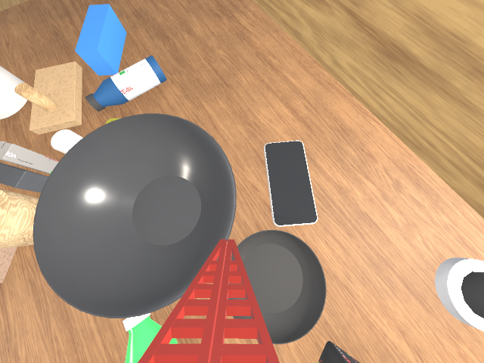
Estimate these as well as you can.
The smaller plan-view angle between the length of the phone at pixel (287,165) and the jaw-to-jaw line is 85 deg.
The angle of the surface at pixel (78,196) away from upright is 31 deg.
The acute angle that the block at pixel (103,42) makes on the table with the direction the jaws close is 88 deg.
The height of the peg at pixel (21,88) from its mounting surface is 5 cm.
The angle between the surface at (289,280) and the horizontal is 0 deg.
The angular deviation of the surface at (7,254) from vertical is 0 deg.
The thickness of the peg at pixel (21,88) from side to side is 2 cm.
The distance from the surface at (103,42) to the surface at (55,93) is 14 cm.
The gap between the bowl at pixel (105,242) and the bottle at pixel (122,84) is 13 cm.
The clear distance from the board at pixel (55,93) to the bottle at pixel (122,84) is 4 cm.
